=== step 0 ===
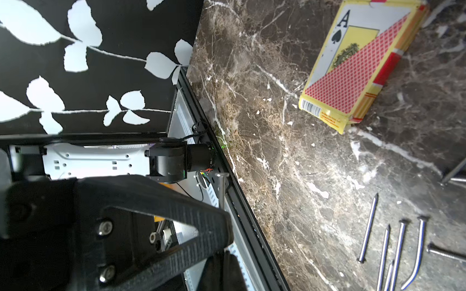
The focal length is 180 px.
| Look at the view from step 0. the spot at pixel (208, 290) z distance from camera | 7 cm |
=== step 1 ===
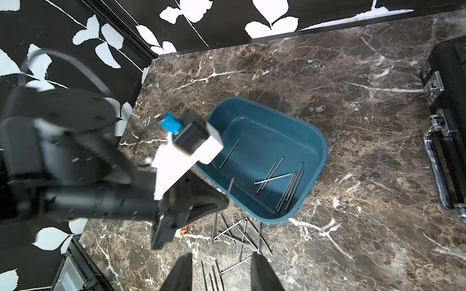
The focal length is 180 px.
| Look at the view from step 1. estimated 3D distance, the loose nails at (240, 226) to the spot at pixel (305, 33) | 43 cm |
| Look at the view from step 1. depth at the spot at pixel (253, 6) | 46 cm |
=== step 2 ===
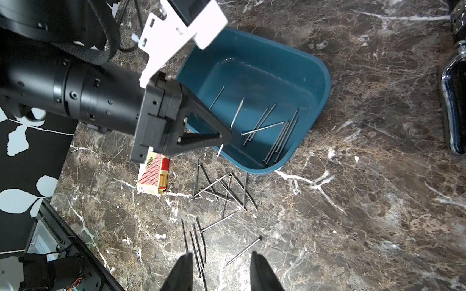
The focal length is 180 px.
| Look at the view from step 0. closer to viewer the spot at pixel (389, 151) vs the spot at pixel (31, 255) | the spot at pixel (31, 255) |
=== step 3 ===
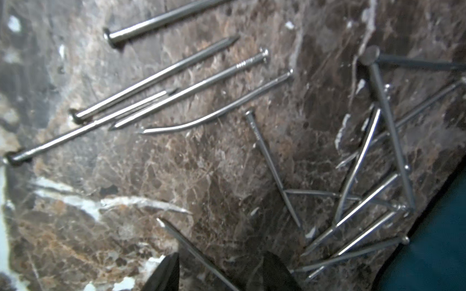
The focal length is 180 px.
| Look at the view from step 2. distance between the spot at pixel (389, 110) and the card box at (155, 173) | 40 cm |
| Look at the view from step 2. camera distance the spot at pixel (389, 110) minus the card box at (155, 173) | -11 cm |
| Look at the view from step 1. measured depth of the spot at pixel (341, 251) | 28 cm |
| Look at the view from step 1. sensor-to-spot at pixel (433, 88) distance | 27 cm |
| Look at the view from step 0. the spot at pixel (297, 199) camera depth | 27 cm |
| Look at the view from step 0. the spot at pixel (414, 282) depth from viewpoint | 18 cm |
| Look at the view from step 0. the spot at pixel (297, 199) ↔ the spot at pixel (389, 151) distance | 12 cm |
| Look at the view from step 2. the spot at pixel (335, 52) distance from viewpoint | 31 cm |
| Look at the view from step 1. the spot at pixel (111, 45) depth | 66 cm |
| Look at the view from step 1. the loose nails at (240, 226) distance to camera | 36 cm |
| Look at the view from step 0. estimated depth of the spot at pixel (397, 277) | 18 cm |
